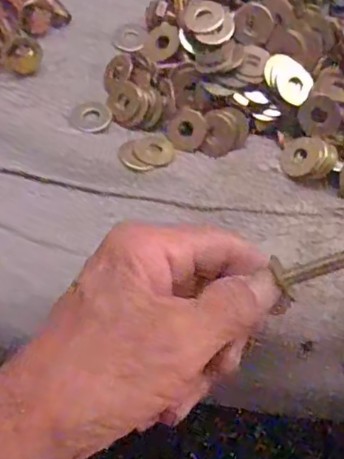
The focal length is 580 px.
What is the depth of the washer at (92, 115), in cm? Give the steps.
Endpoints: (68, 118), (112, 118)
Real size ≈ 2.4 cm
Size in the image = 112 - 68 = 44 px
Depth = focal length × real size / size in the image = 580 × 2.4 / 44 = 31.6 cm
